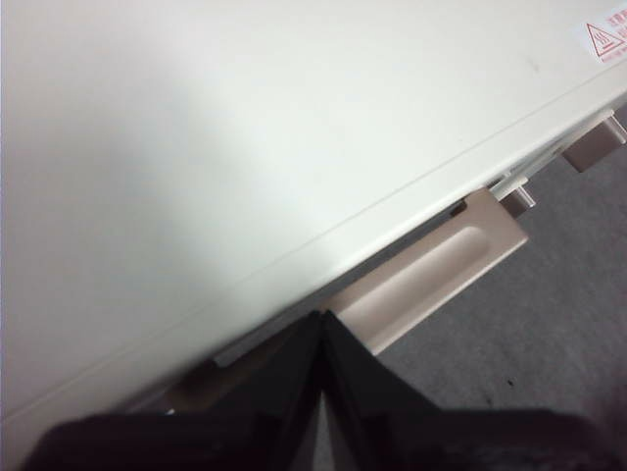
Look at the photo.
Prompt: How far must the arm move sideways so the gripper is aligned with the handle at [430, 274] in mm? No need to be exact.
Response: Right 37 millimeters

Prompt: What vertical offset, in the gripper frame, lies between the handle at [430, 274] and the gripper's approach axis in mm? No need to be exact.
Response: Up 5 millimeters

Prompt: Depth reading at the handle at [430, 274] in mm? No need to be exact.
Response: 154 millimeters

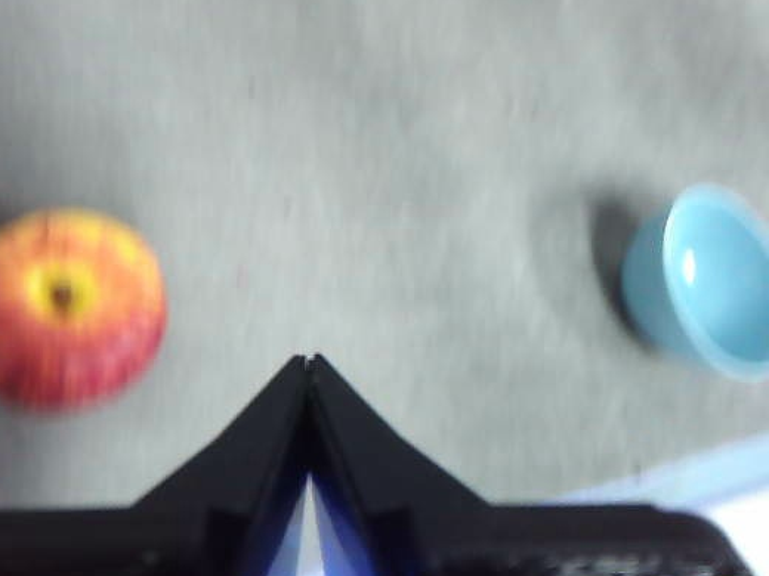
Prompt: How far must the arm move sideways so the gripper is aligned with the red apple at [61, 307] in mm? No need to be exact.
Response: Left 85 millimeters

Prompt: Depth reading at the red apple at [61, 307] in mm? No need to be exact.
Response: 230 millimeters

